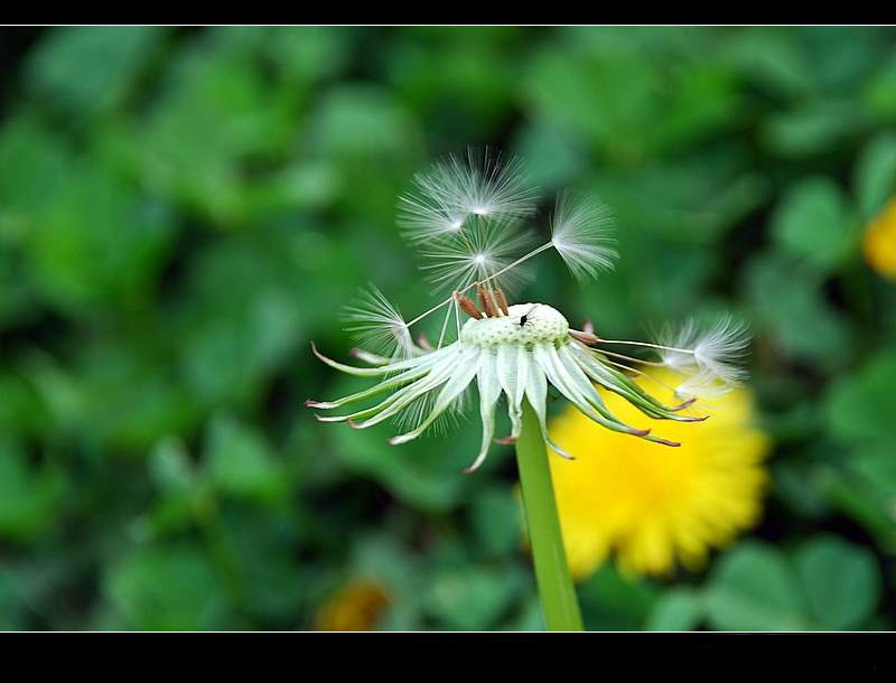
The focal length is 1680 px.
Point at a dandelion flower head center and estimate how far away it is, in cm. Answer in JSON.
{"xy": [518, 328], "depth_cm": 13.6}
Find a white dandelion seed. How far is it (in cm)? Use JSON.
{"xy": [464, 195], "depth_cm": 15.6}
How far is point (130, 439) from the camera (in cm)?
32.0
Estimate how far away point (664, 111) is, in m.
0.345
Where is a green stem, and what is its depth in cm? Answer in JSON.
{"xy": [546, 529], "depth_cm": 14.3}
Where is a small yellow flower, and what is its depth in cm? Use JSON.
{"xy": [656, 485], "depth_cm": 27.7}
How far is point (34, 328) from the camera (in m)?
0.364
